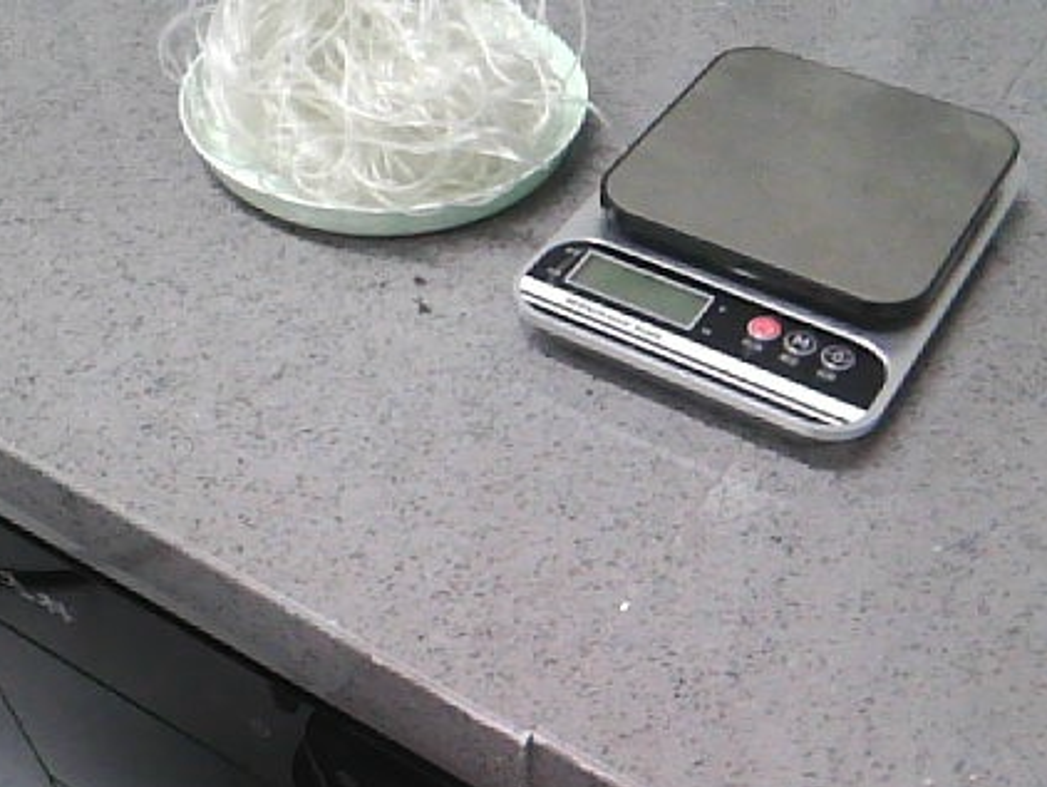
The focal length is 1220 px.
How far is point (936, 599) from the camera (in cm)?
40.5
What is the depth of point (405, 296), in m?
0.500
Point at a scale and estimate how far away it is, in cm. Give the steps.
Pixel: (772, 254)
Edge pixels: (618, 160), (951, 303)
Size in the image = sqrt((951 - 618)^2 + (303 - 160)^2) = 362 px
Physical size: about 14.2 cm
Depth = focal length * physical size / size in the image = 1220 * 14.2 / 362 = 47.9 cm
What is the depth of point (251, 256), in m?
0.515
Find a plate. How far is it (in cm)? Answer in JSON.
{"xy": [254, 184], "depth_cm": 51.5}
